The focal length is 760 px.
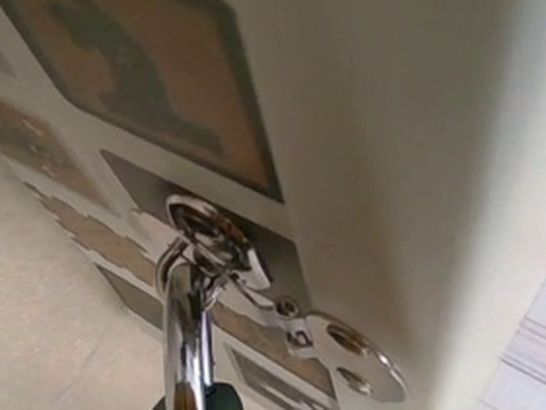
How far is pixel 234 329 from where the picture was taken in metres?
0.121

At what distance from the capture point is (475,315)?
0.237 ft

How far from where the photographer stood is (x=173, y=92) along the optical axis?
6.8 cm

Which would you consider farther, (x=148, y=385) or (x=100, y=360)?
(x=148, y=385)

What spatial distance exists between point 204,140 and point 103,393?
16.1 centimetres

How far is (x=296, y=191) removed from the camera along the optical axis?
68 mm

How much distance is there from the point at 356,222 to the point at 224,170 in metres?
0.015

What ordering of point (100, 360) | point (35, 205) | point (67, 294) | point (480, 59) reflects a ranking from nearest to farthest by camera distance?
point (480, 59)
point (35, 205)
point (67, 294)
point (100, 360)

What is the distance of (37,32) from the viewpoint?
73 mm

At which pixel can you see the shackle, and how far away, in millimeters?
[187, 341], 87 millimeters

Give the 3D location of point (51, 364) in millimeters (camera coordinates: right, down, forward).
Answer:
(-55, 39, 182)

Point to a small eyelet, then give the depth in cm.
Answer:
[206, 228], 8.7 cm

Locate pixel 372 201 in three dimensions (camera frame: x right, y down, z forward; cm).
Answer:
(0.8, 0.0, 6.2)

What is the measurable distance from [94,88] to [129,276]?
0.265 feet

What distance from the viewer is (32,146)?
0.363 feet

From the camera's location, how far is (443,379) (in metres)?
0.084

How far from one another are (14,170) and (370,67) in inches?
3.76

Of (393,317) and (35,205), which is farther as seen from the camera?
(35,205)

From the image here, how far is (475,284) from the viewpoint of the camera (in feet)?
0.214
